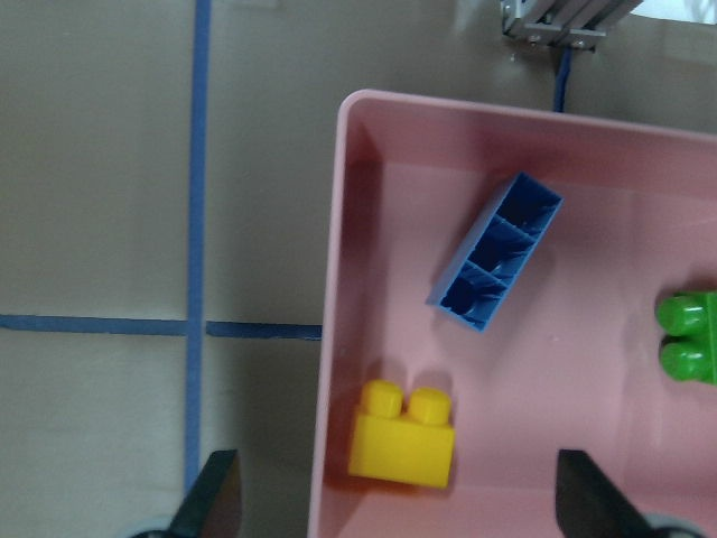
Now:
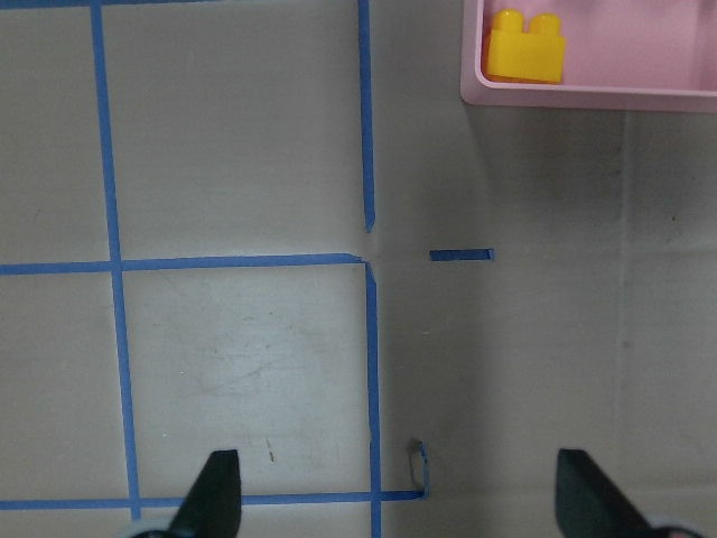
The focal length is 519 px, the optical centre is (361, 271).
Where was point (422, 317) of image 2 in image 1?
out of view
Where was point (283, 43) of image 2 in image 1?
[79, 389]
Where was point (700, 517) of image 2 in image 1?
out of view
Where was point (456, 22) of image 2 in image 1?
[320, 375]
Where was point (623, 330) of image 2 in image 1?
out of view
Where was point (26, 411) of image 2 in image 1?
out of view
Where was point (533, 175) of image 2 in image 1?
out of view
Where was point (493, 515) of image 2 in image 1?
out of view
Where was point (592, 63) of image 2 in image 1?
[493, 436]
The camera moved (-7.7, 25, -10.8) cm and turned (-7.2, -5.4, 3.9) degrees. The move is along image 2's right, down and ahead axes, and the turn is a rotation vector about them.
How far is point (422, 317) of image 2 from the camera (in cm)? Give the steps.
In image 1: out of view, so can't triangulate
Depth by eye ~ 49.8 cm
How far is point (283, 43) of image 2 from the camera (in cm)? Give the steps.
In image 1: (79, 389)
Lens distortion: small
Corrected for the turn = (79, 389) rotated by (7.2, 5.4, -3.9) degrees = (151, 334)
Parallax in y = 334 - 43 = 291 px
Pixels from centre = 334 - 271 = 63 px
Depth = (focal length * move down - pixels from centre * move ahead) / parallax = (519 * 25 - 63 * (-10.8)) / 291 = (12975 - (-680.4)) / 291 = 13655.4 / 291 = 46.9 cm
